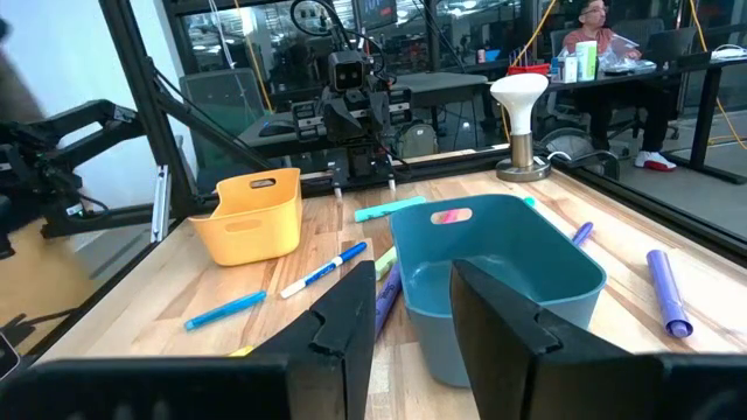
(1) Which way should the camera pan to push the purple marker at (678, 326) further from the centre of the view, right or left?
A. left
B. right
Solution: A
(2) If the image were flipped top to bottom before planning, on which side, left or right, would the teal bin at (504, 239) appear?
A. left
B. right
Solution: B
